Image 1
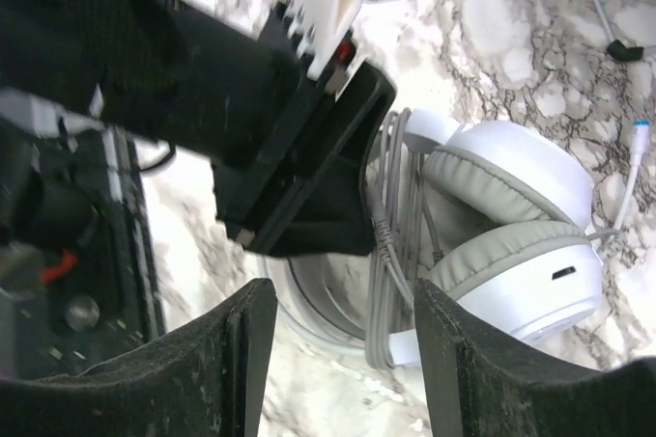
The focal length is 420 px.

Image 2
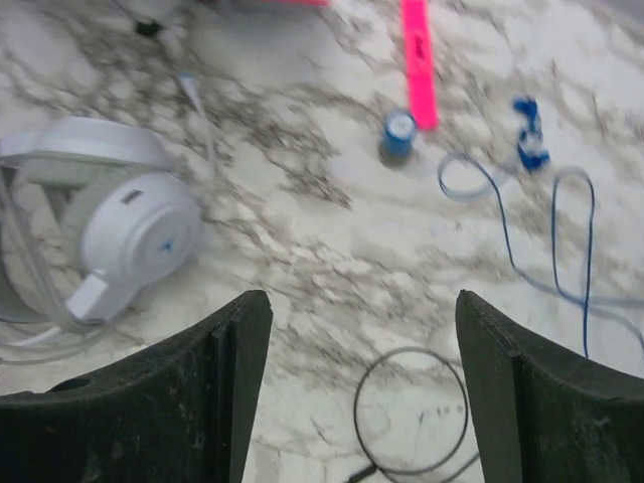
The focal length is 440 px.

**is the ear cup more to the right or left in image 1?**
right

